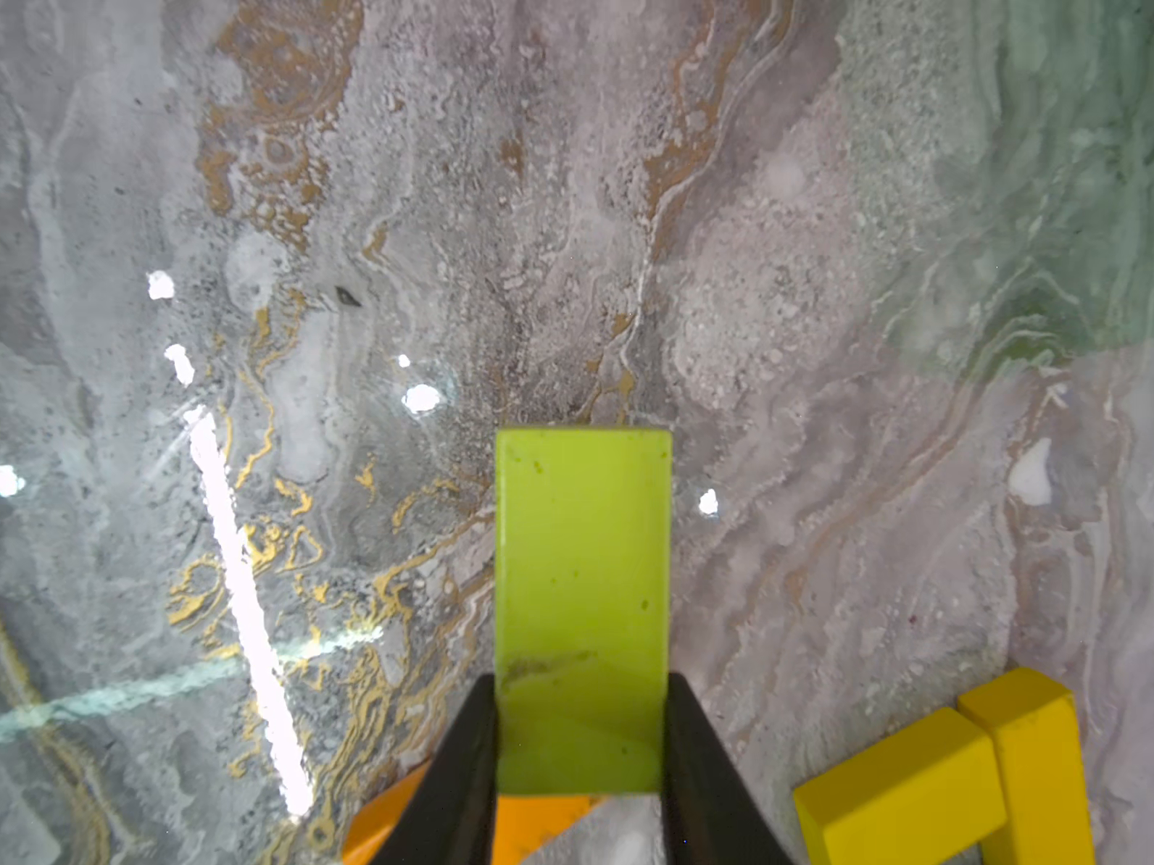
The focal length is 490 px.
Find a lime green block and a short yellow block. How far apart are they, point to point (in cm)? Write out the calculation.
Lime green block: pixel (582, 481), depth ≈ 8.1 cm
Short yellow block: pixel (910, 801), depth ≈ 14.4 cm
Offset across the image ≈ 13.6 cm
Depth offset = 14.4 - 8.1 = 6.3 cm
Distance = sqrt(offset across the image^2 + depth offset^2) = sqrt(13.6^2 + 6.3^2) = 15.0 cm
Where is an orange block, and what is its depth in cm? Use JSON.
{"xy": [533, 819], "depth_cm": 12.1}
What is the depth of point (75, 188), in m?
0.10
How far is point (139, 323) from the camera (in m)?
0.11
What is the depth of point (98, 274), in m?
0.11
